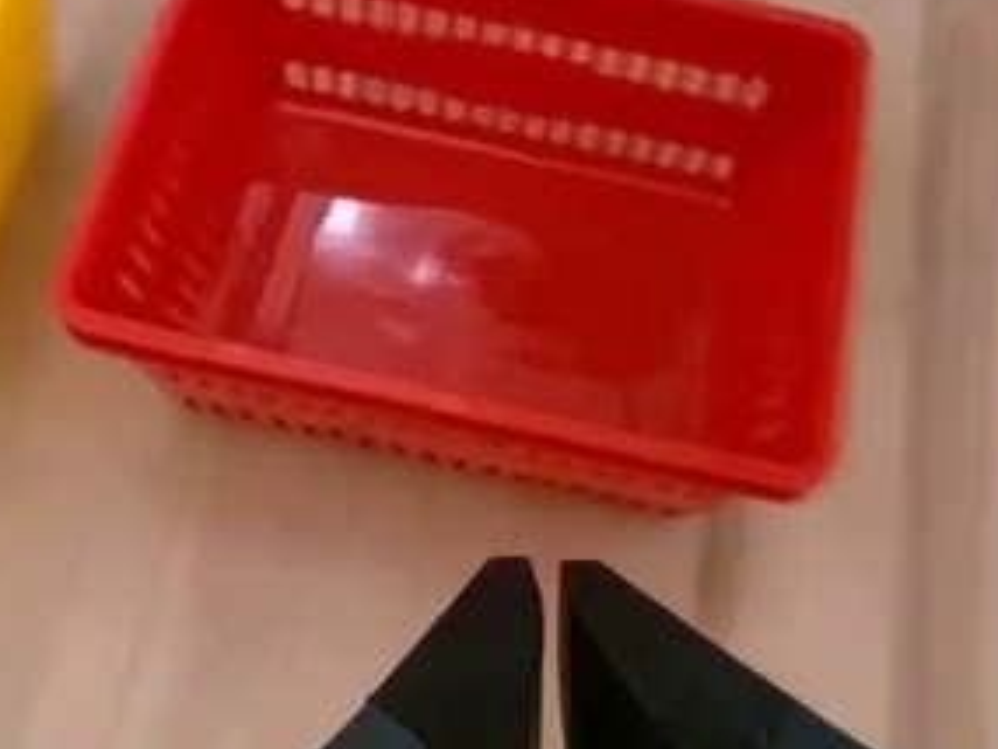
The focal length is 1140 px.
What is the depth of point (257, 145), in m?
0.289
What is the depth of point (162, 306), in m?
0.254
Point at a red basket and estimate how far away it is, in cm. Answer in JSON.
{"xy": [467, 236], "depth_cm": 29.0}
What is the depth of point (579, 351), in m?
0.279
